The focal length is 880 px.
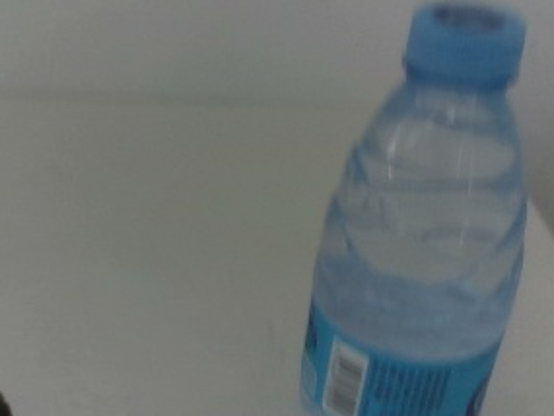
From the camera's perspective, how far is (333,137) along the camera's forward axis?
540 millimetres

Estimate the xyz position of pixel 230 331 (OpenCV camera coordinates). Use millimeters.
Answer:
(-20, 53, 372)

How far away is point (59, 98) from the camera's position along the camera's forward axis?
1.848 ft

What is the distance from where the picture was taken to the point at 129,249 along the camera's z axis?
41.6 centimetres

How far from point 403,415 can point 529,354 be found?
0.114m

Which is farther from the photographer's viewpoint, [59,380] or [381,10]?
[381,10]

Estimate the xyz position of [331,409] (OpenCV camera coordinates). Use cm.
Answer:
(1.9, 6.9, 30.0)

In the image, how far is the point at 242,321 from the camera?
0.378 metres

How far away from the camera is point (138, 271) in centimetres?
40.2

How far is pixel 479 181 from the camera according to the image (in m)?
0.262

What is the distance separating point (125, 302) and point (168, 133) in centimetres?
16.6

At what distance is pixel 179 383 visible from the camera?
341 mm

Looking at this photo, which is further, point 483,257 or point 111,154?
point 111,154

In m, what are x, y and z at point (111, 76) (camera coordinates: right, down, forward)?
(-0.107, -0.085, 0.565)

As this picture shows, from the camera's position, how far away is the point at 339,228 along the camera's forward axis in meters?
0.281

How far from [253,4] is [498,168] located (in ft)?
1.041

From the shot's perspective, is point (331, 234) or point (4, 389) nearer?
point (331, 234)

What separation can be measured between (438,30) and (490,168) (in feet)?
0.150

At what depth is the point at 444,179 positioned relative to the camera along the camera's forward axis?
10.26 inches

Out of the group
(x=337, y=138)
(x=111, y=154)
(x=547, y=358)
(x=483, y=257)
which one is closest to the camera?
(x=483, y=257)

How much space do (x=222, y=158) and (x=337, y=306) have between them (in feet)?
0.758

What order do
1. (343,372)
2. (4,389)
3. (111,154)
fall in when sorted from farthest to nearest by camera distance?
(111,154)
(4,389)
(343,372)

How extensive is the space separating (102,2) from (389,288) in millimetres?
335
